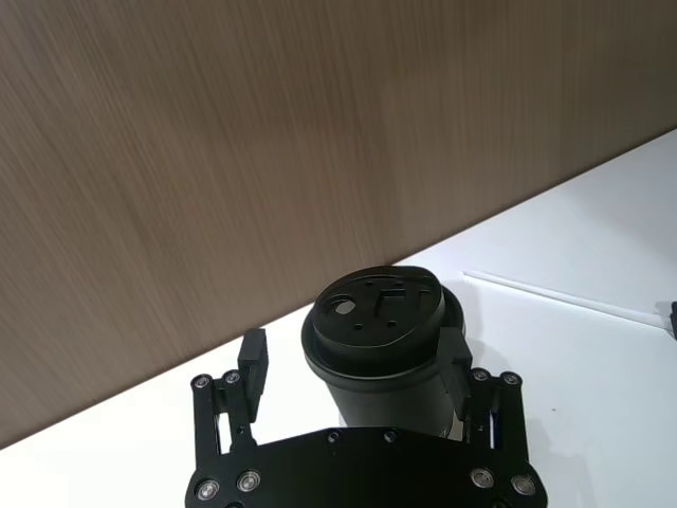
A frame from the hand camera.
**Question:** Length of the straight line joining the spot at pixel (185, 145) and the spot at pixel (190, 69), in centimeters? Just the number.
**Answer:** 5.2

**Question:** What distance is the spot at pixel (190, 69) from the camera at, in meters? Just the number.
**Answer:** 0.283

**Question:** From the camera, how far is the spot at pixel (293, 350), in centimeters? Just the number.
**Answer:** 37.0

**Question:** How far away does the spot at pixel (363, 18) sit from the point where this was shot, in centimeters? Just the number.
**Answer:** 31.4

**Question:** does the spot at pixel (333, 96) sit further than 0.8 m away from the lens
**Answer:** No.

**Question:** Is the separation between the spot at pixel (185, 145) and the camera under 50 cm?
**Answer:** Yes.

